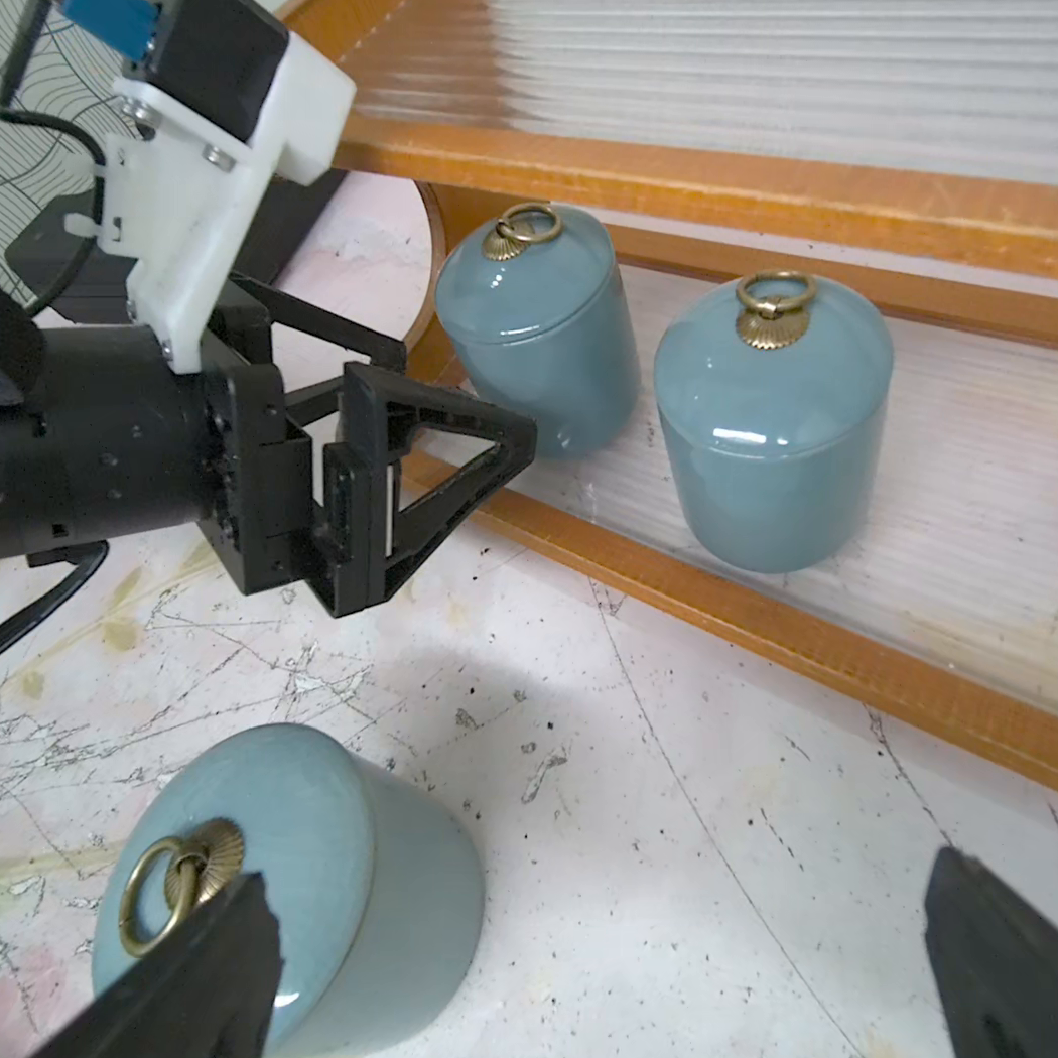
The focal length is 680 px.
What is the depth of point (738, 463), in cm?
20.8
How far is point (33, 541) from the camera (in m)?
0.176
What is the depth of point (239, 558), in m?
0.194
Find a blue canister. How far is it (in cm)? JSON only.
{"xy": [777, 357], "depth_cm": 20.3}
